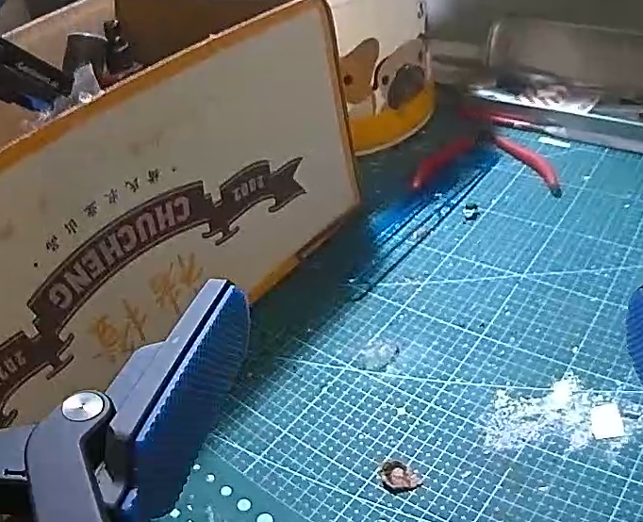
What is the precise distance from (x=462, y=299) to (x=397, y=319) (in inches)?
1.48

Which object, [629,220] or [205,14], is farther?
[205,14]

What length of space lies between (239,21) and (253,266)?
0.166m

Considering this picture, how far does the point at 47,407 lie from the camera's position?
256 mm

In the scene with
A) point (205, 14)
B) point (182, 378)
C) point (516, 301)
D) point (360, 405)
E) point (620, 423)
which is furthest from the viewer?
point (205, 14)

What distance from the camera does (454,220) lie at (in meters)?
0.368

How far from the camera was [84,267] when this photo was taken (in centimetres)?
25.2

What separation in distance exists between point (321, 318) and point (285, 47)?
0.149 m

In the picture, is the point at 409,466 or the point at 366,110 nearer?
the point at 409,466

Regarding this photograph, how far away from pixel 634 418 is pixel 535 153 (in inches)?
9.10

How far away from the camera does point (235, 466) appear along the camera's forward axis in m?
0.261

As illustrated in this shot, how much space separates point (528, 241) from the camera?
336mm

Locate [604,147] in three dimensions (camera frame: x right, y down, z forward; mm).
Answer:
(211, -80, 392)

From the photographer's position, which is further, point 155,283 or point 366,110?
point 366,110

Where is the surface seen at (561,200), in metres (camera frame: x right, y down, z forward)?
(0.157, -0.037, 0.358)

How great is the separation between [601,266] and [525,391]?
0.099 metres

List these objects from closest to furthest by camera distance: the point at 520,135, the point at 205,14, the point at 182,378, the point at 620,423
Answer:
the point at 182,378, the point at 620,423, the point at 205,14, the point at 520,135

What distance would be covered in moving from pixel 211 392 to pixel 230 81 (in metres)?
0.211

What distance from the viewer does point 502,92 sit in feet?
1.536

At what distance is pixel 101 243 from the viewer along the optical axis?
0.836 ft

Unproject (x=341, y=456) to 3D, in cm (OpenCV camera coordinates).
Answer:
(0.6, 8.9, 25.5)

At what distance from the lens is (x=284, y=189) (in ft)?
1.098

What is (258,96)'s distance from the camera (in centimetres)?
29.7
